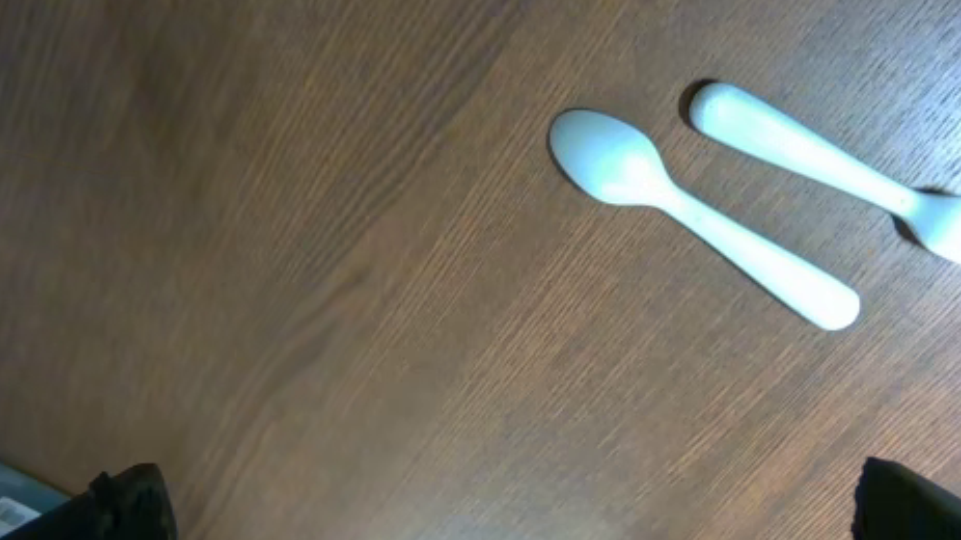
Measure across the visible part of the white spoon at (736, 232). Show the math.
Physical size ~ 15.7 cm
Endpoints: (552, 127), (859, 303)
Size in pixels = sqrt((859 - 552)**2 + (303 - 127)**2) = 354 px
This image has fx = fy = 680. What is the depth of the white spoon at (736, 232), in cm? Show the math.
Depth = focal length * physical size / size in pixels = 680 * 15.7 / 354 = 30.2 cm
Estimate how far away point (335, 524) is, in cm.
38.0
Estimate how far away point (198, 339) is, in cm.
34.7
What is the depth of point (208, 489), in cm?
38.1
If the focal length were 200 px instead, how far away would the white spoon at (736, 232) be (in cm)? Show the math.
Depth = focal length * physical size / size in pixels = 200 * 15.7 / 354 = 8.9 cm
